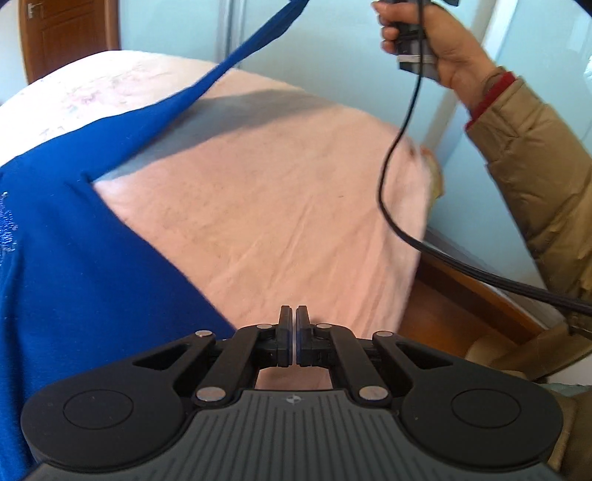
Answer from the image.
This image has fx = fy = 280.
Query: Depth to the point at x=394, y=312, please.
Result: About 195 millimetres
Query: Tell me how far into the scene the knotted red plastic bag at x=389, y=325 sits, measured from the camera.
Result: The camera can't see the knotted red plastic bag from here.
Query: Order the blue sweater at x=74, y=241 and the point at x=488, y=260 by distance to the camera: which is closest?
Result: The blue sweater at x=74, y=241
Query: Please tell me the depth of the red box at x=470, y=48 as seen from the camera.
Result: I can't find the red box in this picture.
